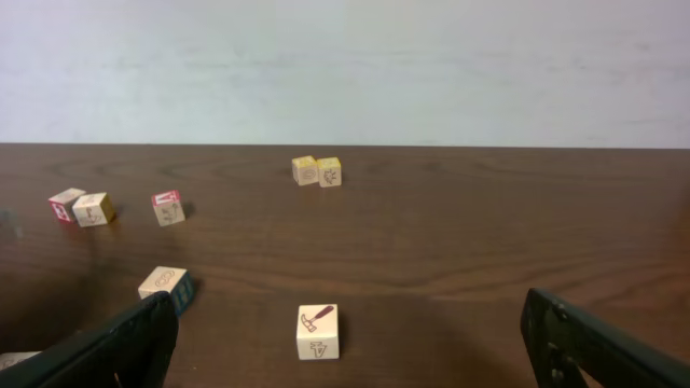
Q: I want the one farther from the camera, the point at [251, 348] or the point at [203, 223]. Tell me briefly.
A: The farther one is the point at [203, 223].
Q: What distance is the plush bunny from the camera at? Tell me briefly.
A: I don't see a plush bunny.
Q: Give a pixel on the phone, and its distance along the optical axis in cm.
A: I can't spot any phone.
